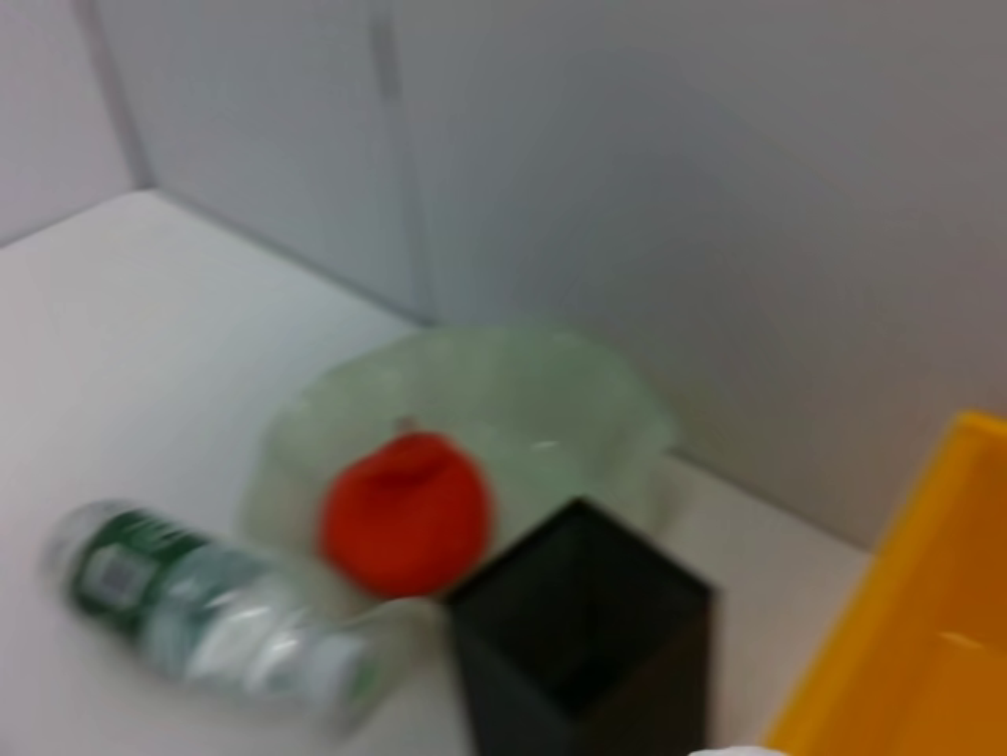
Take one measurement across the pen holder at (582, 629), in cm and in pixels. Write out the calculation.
True span ≈ 9.4 cm
Edge pixels: (450, 628), (713, 628)
Span in pixels = 713 - 450 = 263 px
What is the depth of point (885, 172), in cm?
37.0
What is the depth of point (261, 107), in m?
0.681
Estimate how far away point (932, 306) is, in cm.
38.7
